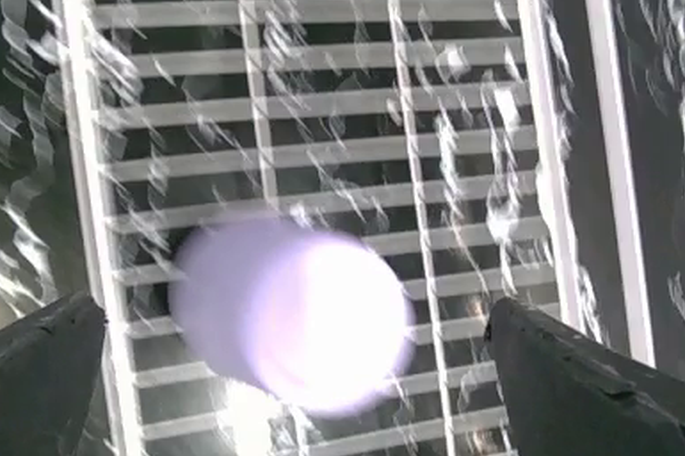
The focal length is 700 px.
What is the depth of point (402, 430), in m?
0.43
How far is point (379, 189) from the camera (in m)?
0.43
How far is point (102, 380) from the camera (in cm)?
38.5
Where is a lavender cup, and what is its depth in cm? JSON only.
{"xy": [290, 310], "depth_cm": 23.6}
